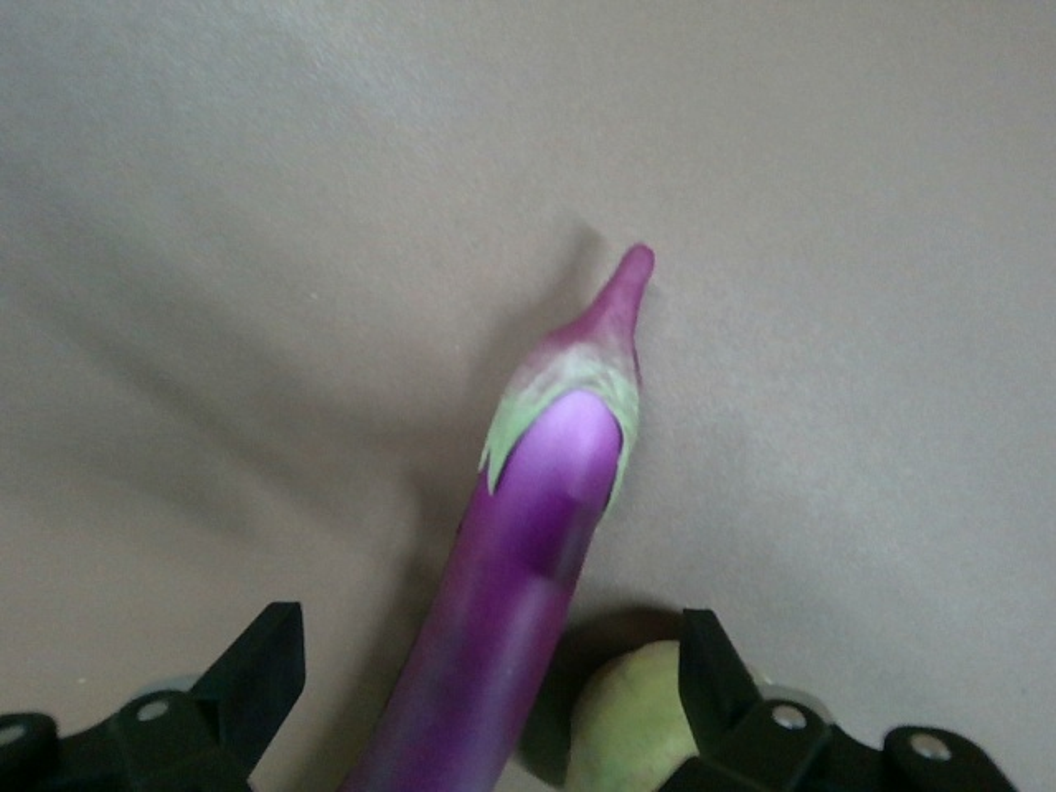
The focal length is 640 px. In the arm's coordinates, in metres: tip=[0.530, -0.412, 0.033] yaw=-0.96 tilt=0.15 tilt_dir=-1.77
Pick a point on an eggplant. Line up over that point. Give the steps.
Eggplant: pixel (513, 570)
Spot straight below the gripper: (492, 639)
Gap right in the picture: about 0.006 m
Gap up in the picture: about 0.019 m
Picture right, in the arm's axes = (cos(yaw), sin(yaw)) = (cos(-0.96), sin(-0.96)) = (0.574, -0.819)
Picture up, in the arm's axes = (-sin(yaw), cos(yaw)) = (0.819, 0.574)
Move = gap right * picture right + gap up * picture up = 0.006 * (0.574, -0.819) + 0.019 * (0.819, 0.574) = (0.019, 0.006) m
New position = tip + move = (0.530, -0.412) + (0.019, 0.006) = (0.549, -0.406) m
Distance to move = sqrt(0.019^2 + 0.006^2) = 0.01992 m
Lined up already (within 0.02 m)? 0.01992 < 0.02, so yes
